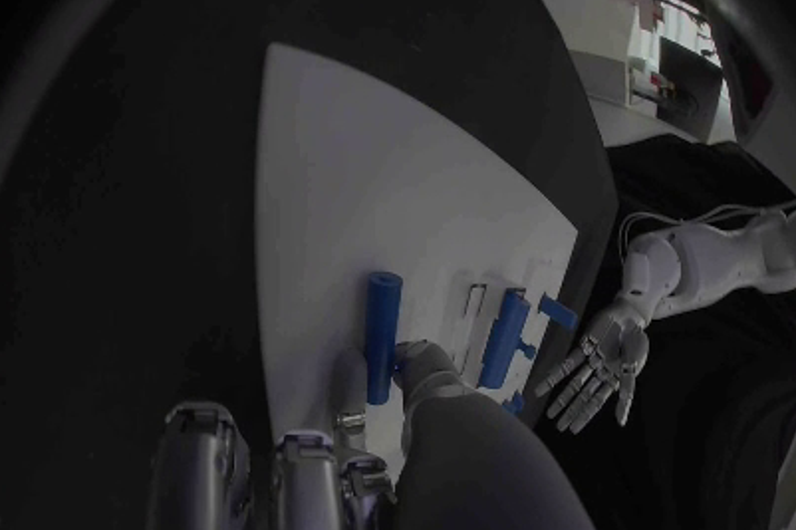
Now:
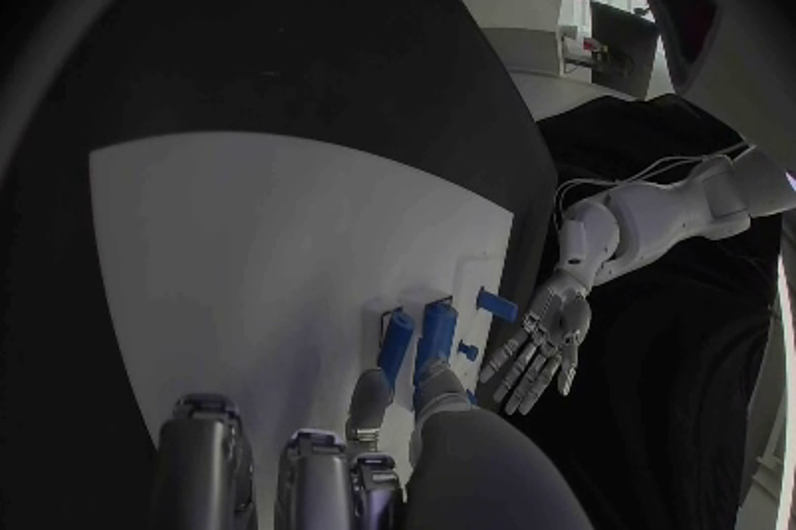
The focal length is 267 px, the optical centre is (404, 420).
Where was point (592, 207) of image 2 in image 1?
[657, 242]
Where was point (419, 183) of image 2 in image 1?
[510, 178]
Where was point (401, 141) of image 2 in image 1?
[501, 136]
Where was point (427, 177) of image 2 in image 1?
[516, 175]
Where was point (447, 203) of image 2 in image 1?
[528, 204]
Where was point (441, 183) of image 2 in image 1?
[526, 184]
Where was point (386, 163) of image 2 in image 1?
[487, 152]
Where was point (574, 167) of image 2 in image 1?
[634, 200]
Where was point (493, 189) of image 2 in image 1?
[564, 202]
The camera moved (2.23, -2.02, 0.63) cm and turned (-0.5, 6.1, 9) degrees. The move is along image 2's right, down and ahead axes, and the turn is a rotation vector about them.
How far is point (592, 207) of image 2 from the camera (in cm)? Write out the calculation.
In image 1: (657, 242)
Lens distortion: too large to triangulate
Depth by eye ≈ 30.1 cm
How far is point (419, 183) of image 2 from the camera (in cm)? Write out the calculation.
In image 1: (510, 178)
Lens distortion: too large to triangulate
Depth by eye ≈ 12.9 cm
